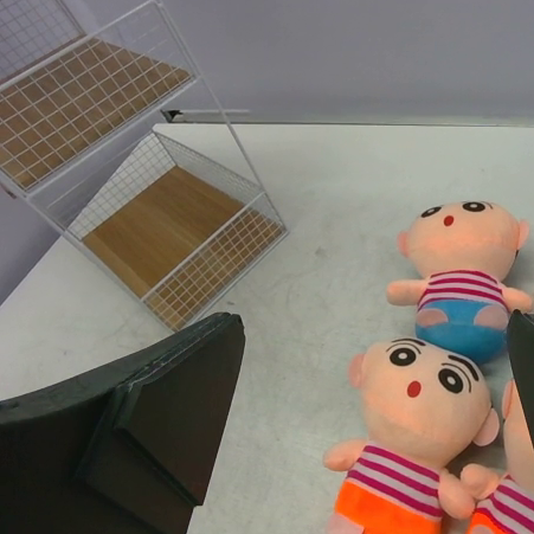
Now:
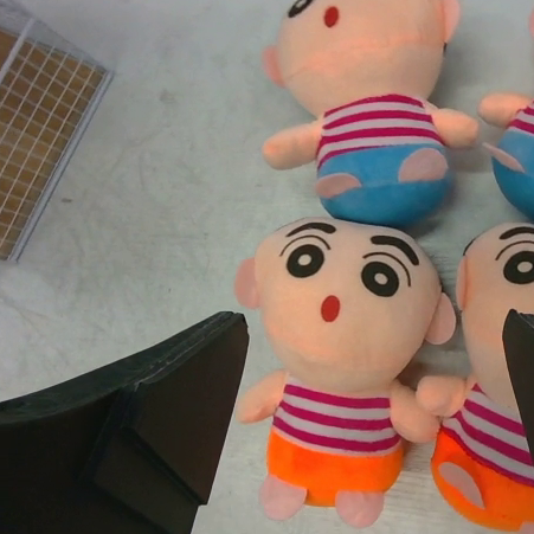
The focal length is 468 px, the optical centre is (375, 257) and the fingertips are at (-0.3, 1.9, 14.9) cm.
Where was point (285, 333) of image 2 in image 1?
[378, 399]
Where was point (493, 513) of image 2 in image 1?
out of view
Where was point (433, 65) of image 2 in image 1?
[508, 260]
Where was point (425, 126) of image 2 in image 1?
[497, 294]
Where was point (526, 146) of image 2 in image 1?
out of view
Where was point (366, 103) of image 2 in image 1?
[460, 273]
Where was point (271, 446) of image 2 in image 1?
[343, 490]
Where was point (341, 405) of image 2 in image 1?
[404, 465]
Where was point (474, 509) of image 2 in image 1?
out of view
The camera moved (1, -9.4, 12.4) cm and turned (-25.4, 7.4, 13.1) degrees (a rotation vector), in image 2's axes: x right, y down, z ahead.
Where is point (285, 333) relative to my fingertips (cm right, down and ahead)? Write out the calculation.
Match in image 1: (378, 399)
Lens distortion: small
With the camera's turn undone = (378, 399) rotated by (25.4, -7.4, -13.1) degrees = (325, 191)
Shift in y = 191 - 333 = -142 px
Pixels from centre = 191 - 257 = -66 px
Depth = (focal length * move down - pixels from centre * move ahead) / shift = (468 * (-9.4) - (-66) * 12.4) / (-142) = (-4399.2 - (-818.4)) / (-142) = -3580.8 / (-142) = 25.2 cm
Right of the camera = (x - centre x) * depth / focal length = (285 - 375) * 25.2 / 468 = -4.8 cm
Down from the camera = (y - centre y) * depth / focal length = (333 - 257) * 25.2 / 468 = 4.1 cm
Offset = (right, down, depth) - fingertips = (-4.8, 4.1, 25.2) - (-0.3, 1.9, 14.9) = (-4.5, 2.2, 10.3) cm
Would the fingertips close on that exact spot? no
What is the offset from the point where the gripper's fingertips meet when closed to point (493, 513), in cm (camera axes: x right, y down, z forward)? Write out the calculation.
Match in image 1: out of view, so can't triangulate
Depth by eye ~ 23.7 cm
Right of the camera ~ 6.1 cm
Down from the camera ~ 13.1 cm
Offset = (right, down, depth) - fingertips = (6.1, 13.1, 23.7) - (-0.3, 1.9, 14.9) = (6.4, 11.2, 8.8) cm
Would the fingertips close on that exact spot? no
